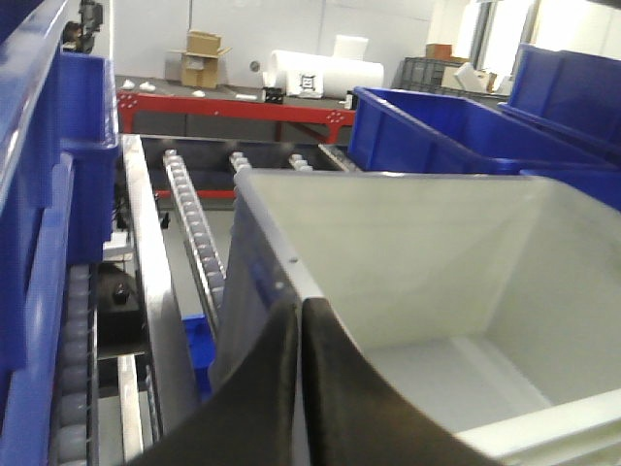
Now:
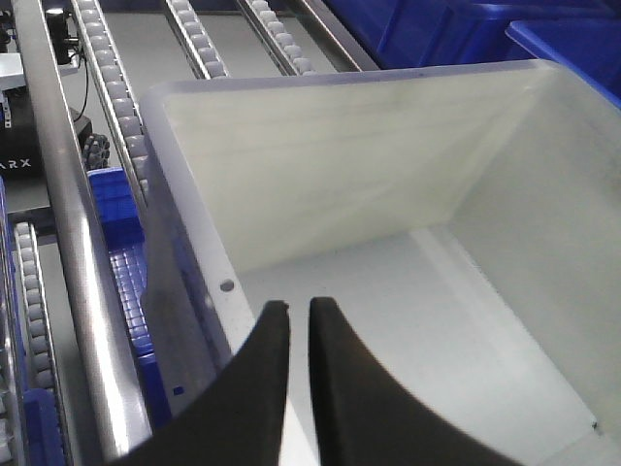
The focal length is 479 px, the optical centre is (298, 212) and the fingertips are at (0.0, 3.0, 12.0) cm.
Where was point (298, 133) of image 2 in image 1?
[342, 216]
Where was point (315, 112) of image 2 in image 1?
[355, 198]
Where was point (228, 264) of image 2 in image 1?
[294, 251]
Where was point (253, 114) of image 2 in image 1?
[308, 195]
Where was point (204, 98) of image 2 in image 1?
[275, 179]
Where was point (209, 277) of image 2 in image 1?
[281, 256]
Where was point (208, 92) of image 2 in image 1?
[277, 175]
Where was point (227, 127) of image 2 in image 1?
[290, 204]
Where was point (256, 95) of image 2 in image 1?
[310, 181]
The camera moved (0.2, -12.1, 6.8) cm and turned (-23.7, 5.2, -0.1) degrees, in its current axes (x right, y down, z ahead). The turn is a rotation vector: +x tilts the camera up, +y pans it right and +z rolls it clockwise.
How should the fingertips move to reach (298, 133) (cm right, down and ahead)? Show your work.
In image 1: (342, 216)
Lens distortion: small
Without the rotation = (342, 216) rotated by (23.7, -5.2, 0.1) degrees = (300, 7)
Disparity in y = 7 - 133 = -126 px
Pixels from centre = 7 - 212 = -205 px
Depth = (focal length * move down - pixels from centre * move ahead) / disparity = (479 * (-12.1) - (-205) * 6.8) / (-126) = (-5795.9 - (-1394)) / (-126) = -4401.9 / (-126) = 34.9 cm
Right of the camera = (x - centre x) * depth / focal length = (298 - 298) * 34.9 / 479 = 0.0 cm
Down from the camera = (y - centre y) * depth / focal length = (133 - 212) * 34.9 / 479 = -5.8 cm
Offset = (right, down, depth) - fingertips = (0.0, -5.8, 34.9) - (0.0, 3.0, 12.0) = (0.0, -8.8, 22.9) cm
Is that point where the fingertips would close? no
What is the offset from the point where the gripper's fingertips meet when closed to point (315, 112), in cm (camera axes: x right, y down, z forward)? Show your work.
In image 1: (355, 198)
Lens distortion: small
Without the rotation = (355, 198) rotated by (23.7, -5.2, 0.1) degrees = (315, -14)
Disparity in y = -14 - 112 = -126 px
Pixels from centre = -14 - 212 = -226 px
Depth = (focal length * move down - pixels from centre * move ahead) / disparity = (479 * (-12.1) - (-226) * 6.8) / (-126) = (-5795.9 - (-1536.8)) / (-126) = -4259.1 / (-126) = 33.8 cm
Right of the camera = (x - centre x) * depth / focal length = (315 - 298) * 33.8 / 479 = 1.2 cm
Down from the camera = (y - centre y) * depth / focal length = (112 - 212) * 33.8 / 479 = -7.1 cm
Offset = (right, down, depth) - fingertips = (1.2, -7.1, 33.8) - (0.0, 3.0, 12.0) = (1.2, -10.1, 21.8) cm
Is that point where the fingertips would close? no
